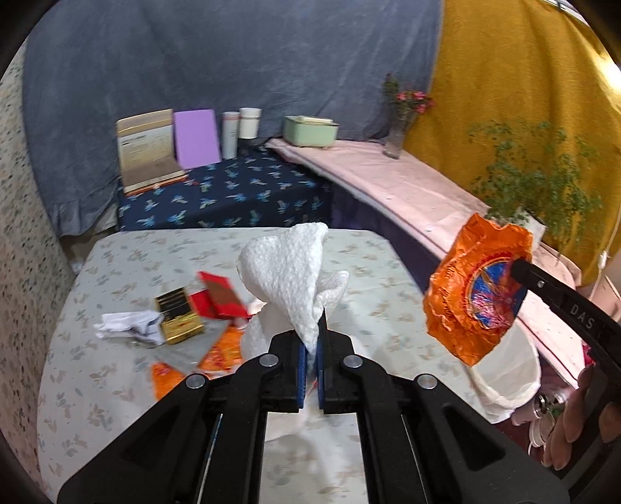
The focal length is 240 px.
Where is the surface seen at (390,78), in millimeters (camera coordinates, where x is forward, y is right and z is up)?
(922, 397, 869)

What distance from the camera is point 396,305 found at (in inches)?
15.51

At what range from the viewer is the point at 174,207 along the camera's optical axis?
552 millimetres

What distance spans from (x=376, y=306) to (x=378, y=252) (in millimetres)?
158

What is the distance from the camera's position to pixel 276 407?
0.214 ft

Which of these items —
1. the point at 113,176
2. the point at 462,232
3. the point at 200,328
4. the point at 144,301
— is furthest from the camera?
the point at 113,176

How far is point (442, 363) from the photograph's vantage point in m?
0.307

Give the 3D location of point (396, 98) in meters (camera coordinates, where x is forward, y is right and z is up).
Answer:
(0.902, 0.398, 0.720)

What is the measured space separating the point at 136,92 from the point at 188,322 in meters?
0.774

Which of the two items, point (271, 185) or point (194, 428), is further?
point (271, 185)

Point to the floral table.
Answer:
[116, 387]

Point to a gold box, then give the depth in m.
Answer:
(179, 320), 0.276 m

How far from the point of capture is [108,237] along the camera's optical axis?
394 mm

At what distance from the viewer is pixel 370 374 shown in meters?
0.071

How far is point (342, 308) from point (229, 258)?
0.218m

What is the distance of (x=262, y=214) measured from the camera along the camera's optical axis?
0.725 meters

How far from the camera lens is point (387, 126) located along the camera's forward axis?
119.1cm

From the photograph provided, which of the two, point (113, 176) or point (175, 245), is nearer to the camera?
point (175, 245)

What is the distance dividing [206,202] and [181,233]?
18.1 cm
